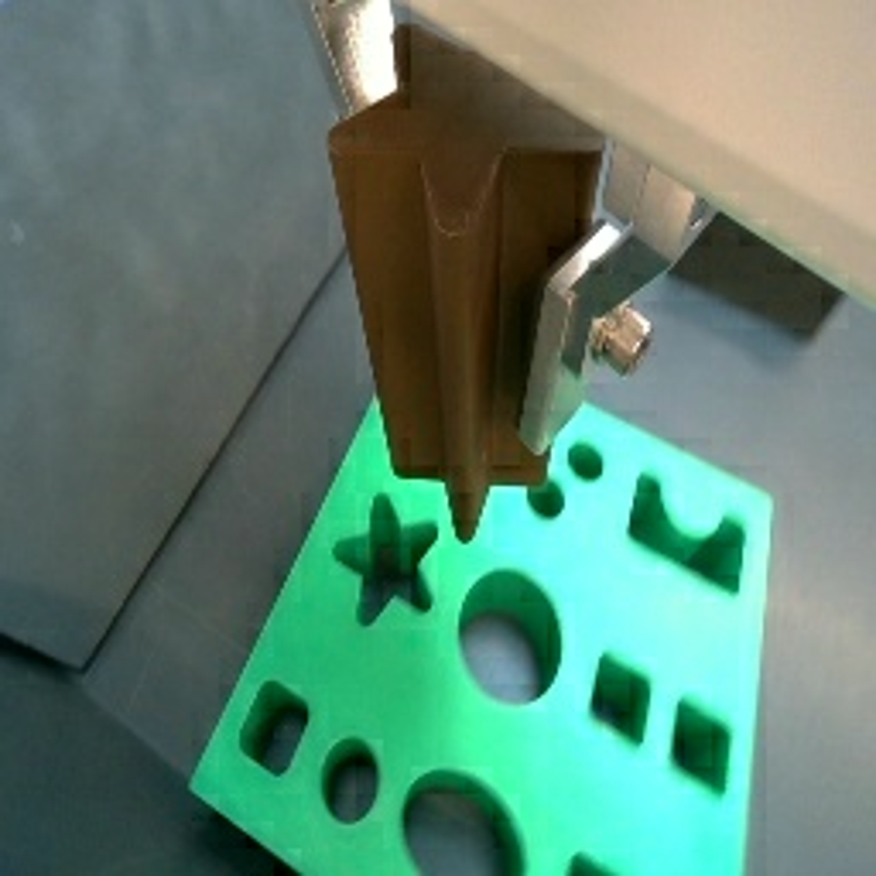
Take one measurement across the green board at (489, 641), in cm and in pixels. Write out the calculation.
Physical size ≈ 25.5 cm
Edge pixels: (261, 641), (761, 641)
Apparent size = 761 - 261 = 500 px
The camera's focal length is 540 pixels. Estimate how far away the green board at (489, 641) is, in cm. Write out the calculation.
Depth = focal length × physical size / apparent size = 540 × 25.5 / 500 = 27.5 cm
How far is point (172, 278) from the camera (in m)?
0.338
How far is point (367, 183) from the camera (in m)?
0.113
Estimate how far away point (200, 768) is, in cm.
24.0
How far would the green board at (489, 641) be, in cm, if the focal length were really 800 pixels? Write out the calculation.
Depth = focal length × physical size / apparent size = 800 × 25.5 / 500 = 40.8 cm
